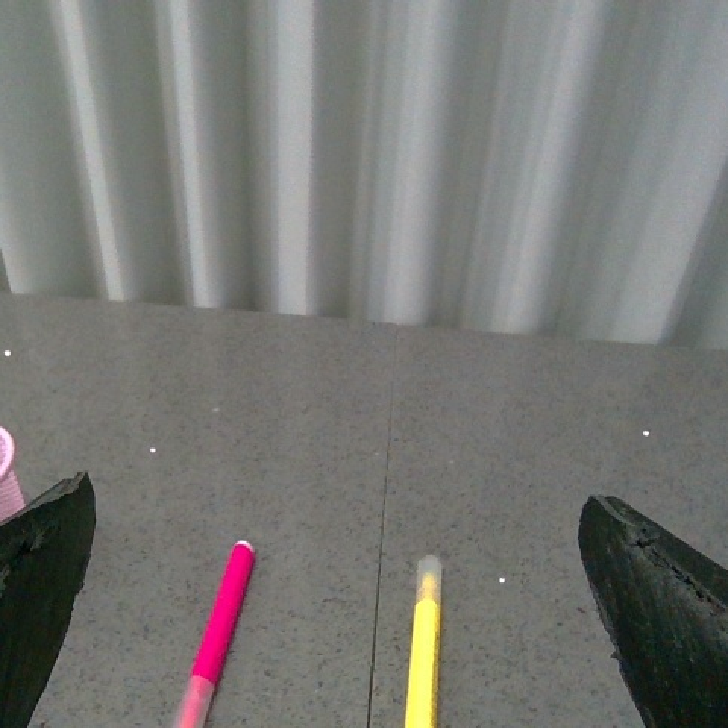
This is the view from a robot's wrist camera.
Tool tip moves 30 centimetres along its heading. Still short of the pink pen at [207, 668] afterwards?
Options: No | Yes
No
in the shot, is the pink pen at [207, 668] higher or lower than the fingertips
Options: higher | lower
lower
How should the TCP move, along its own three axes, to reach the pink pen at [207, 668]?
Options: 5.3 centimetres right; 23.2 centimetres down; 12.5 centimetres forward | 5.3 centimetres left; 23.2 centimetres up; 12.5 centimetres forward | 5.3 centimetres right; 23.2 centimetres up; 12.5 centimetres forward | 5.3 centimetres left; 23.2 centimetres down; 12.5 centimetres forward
5.3 centimetres left; 23.2 centimetres down; 12.5 centimetres forward
